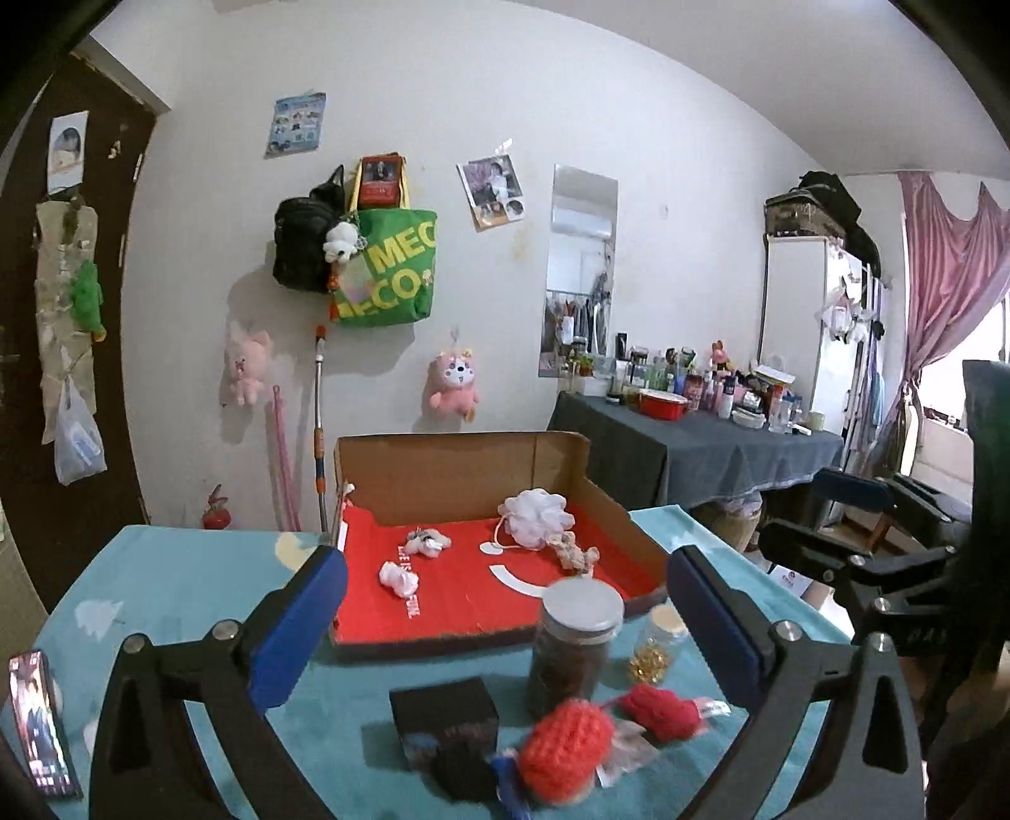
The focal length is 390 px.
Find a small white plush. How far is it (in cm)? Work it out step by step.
Location: (428, 541)
Endpoints: (406, 540), (449, 546)
Size in pixels = √((449 - 406)² + (546 - 540)²) = 43 px
Real size ≈ 5.7 cm
Depth = focal length · real size / size in pixels = 390 · 5.7 / 43 = 51.7 cm
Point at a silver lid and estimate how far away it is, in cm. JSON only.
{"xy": [578, 638], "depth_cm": 22.2}
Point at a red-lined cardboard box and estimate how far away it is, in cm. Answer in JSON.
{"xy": [610, 517], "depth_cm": 50.5}
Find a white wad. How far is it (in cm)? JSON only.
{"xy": [396, 576], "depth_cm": 40.3}
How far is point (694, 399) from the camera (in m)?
1.327
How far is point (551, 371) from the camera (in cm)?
151.0
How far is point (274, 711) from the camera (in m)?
0.223
